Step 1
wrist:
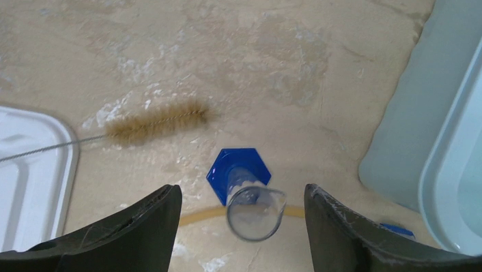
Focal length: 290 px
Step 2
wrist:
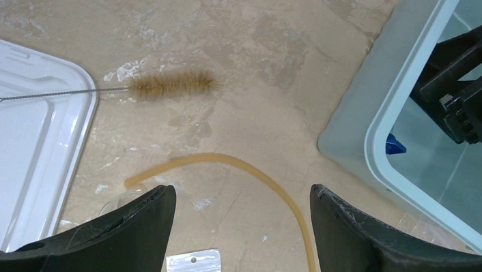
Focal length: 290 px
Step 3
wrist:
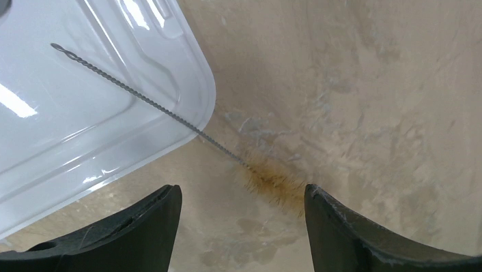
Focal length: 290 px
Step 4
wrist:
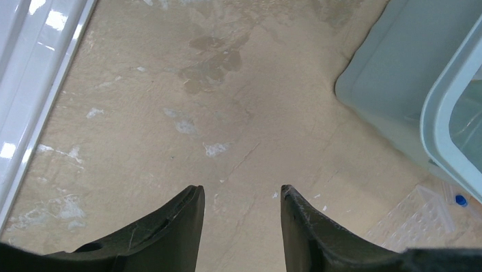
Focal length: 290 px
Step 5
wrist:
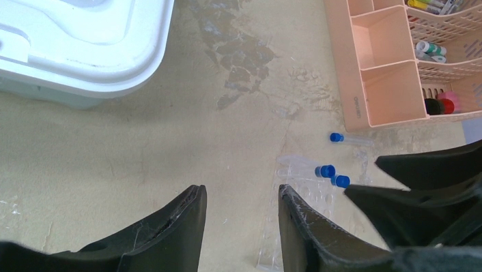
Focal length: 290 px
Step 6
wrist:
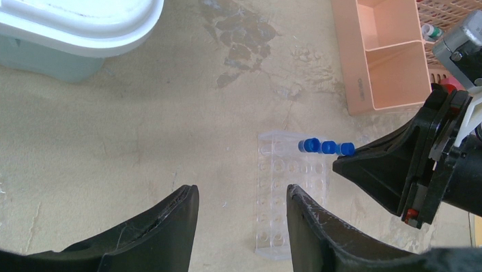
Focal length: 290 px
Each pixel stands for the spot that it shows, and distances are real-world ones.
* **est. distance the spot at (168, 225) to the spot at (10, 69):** 222 mm
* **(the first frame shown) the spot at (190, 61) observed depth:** 273 mm
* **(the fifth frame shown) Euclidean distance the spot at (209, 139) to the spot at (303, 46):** 203 mm
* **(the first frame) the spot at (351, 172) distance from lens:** 271 mm
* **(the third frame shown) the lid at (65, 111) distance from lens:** 155 mm
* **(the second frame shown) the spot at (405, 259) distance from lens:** 56 mm
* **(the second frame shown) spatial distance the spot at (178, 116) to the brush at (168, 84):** 36 mm
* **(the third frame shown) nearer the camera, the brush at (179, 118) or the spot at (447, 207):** The brush at (179, 118)
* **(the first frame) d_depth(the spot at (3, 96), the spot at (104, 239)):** 186 mm
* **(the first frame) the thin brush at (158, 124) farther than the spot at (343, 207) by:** 162 mm
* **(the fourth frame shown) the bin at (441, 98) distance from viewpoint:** 161 mm
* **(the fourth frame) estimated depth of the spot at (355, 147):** 333 mm
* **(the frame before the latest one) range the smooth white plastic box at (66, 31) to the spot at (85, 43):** 10 mm
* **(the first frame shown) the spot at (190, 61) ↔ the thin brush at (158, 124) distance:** 64 mm
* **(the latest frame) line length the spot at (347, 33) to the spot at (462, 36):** 268 mm
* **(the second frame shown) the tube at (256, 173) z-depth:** 349 mm
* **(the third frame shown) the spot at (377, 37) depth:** 195 mm
